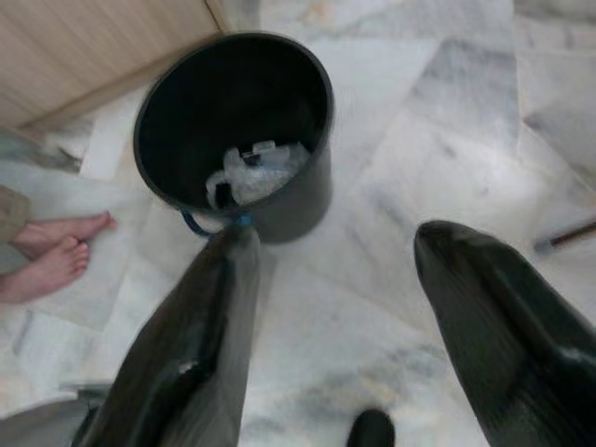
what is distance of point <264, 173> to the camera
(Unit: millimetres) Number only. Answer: 759
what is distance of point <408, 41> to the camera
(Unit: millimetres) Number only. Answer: 851
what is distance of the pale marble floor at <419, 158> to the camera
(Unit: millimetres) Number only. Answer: 764
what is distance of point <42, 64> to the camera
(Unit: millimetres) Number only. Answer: 795
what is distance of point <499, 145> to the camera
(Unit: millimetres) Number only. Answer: 744
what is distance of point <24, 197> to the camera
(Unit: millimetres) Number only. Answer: 798
